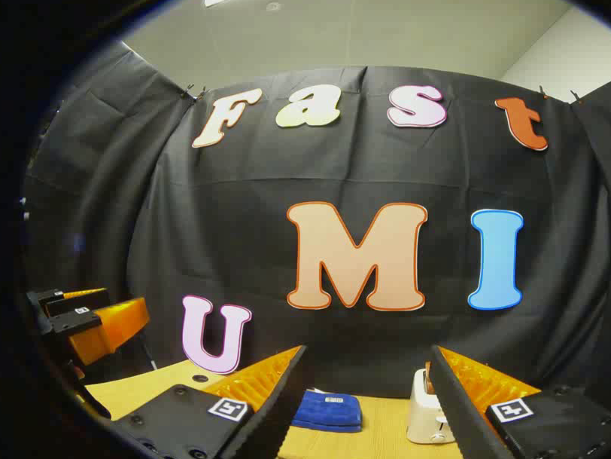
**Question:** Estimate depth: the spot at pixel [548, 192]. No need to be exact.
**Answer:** ~44 centimetres

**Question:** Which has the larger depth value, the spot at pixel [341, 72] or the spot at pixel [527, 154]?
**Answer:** The spot at pixel [341, 72]

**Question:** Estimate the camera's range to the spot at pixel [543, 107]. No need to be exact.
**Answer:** ~49 centimetres

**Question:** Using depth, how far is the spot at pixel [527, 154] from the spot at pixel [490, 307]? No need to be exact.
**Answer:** ~57 centimetres

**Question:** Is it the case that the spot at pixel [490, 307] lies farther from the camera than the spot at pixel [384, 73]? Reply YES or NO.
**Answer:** NO

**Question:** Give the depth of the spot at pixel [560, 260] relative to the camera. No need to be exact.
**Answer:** ~37 centimetres

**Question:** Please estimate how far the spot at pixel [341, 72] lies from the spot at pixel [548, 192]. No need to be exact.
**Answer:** ~91 centimetres

